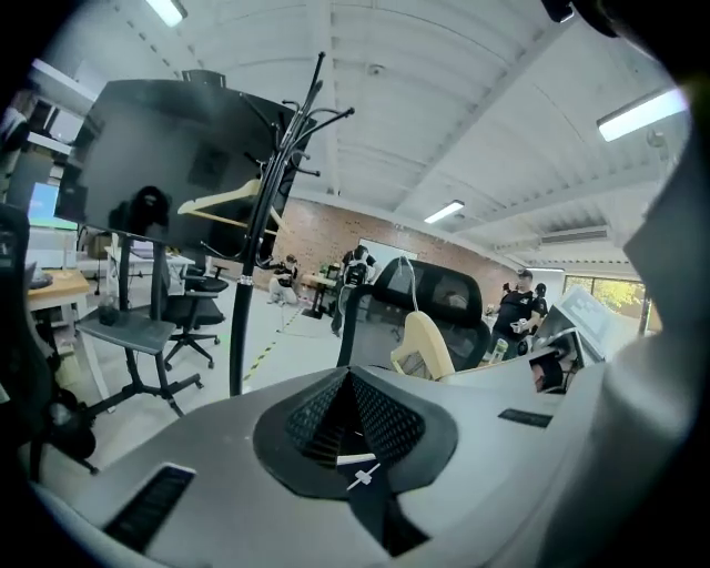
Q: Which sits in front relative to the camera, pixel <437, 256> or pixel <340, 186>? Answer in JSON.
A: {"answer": "pixel <340, 186>"}
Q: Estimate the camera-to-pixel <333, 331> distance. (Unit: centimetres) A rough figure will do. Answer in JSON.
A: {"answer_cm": 271}
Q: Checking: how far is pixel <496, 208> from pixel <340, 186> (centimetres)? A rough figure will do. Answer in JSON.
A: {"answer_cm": 339}
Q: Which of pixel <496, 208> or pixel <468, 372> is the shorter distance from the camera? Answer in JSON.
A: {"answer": "pixel <468, 372>"}
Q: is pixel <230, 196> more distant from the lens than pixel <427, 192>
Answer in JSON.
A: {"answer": false}
